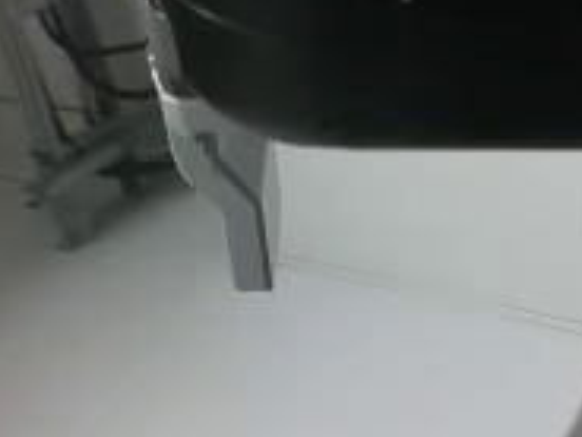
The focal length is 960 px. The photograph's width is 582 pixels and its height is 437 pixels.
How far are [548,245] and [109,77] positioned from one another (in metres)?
1.088

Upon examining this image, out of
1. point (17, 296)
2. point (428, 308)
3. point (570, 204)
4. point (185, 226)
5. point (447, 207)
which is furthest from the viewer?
point (185, 226)

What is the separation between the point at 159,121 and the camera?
225.9 cm

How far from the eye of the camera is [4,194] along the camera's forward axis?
8.126ft

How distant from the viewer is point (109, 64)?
215.3 cm

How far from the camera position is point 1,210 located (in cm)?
239.6

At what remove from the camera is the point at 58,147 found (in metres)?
2.099

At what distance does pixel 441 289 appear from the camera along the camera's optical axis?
5.726 feet

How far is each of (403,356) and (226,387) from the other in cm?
30.9

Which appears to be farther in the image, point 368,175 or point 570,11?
point 368,175

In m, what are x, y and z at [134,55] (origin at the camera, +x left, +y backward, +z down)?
(0.343, -2.147, -0.359)

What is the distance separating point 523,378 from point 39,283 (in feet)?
3.440

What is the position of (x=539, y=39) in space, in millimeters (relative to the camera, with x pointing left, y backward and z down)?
(-24, -92, -17)

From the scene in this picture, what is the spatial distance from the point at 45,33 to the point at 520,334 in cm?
118.4

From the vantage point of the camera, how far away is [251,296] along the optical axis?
6.201 ft

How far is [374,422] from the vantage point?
5.005 feet

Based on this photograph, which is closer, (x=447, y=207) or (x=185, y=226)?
(x=447, y=207)

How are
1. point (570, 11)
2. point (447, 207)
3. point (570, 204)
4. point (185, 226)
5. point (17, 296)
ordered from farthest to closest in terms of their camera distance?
point (185, 226)
point (17, 296)
point (447, 207)
point (570, 204)
point (570, 11)

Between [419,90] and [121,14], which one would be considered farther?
[121,14]

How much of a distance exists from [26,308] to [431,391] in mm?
881

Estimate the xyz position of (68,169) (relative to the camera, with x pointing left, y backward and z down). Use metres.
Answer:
(0.469, -2.078, -0.104)

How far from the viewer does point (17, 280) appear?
210.4cm

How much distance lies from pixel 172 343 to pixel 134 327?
4.21 inches
